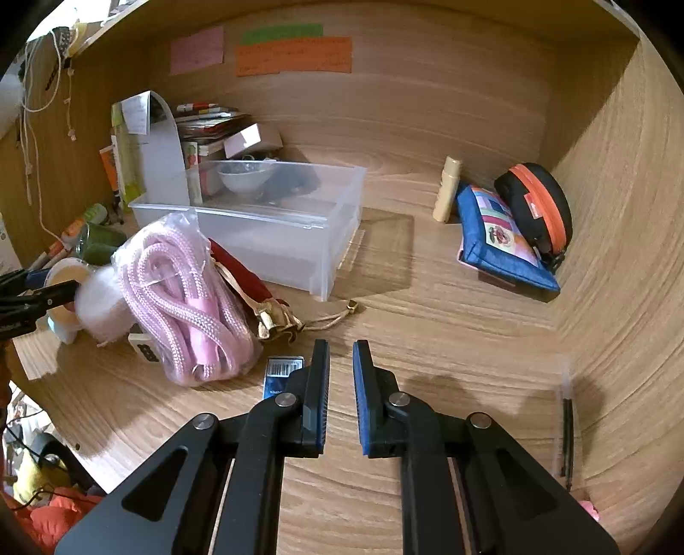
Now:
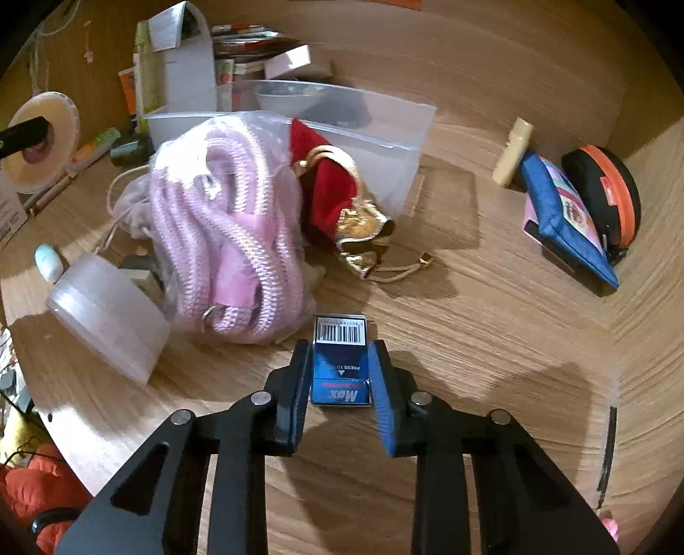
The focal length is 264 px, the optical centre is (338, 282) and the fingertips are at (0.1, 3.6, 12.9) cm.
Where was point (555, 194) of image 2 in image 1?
[480, 223]
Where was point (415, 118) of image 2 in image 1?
[349, 180]
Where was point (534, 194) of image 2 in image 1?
[464, 226]
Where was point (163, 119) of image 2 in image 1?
[138, 209]
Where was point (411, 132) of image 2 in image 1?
[349, 193]
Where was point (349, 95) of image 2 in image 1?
[294, 168]
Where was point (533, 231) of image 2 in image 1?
[465, 259]
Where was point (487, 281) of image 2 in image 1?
[414, 313]
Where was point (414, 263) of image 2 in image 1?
[343, 310]
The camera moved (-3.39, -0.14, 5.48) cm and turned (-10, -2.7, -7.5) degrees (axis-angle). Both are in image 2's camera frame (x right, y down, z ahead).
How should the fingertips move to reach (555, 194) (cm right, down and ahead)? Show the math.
Same point in image 1: (480, 223)
Lens distortion: too large to triangulate
Depth by eye ≈ 17.3 cm
Right of the camera ≈ 20.4 cm
Down from the camera ≈ -8.3 cm
From the fingertips = (right, down, depth) - fingertips = (20.4, -8.3, 17.3) - (0.1, 3.6, 12.9) = (20.3, -11.9, 4.4) cm
Between the fingers? no
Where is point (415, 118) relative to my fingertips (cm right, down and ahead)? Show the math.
Same point in image 1: (349, 180)
Lens distortion: too large to triangulate
Depth by eye ≈ 23.3 cm
Right of the camera ≈ 8.2 cm
Down from the camera ≈ -17.6 cm
From the fingertips = (right, down, depth) - fingertips = (8.2, -17.6, 23.3) - (0.1, 3.6, 12.9) = (8.1, -21.2, 10.4) cm
Between the fingers? no
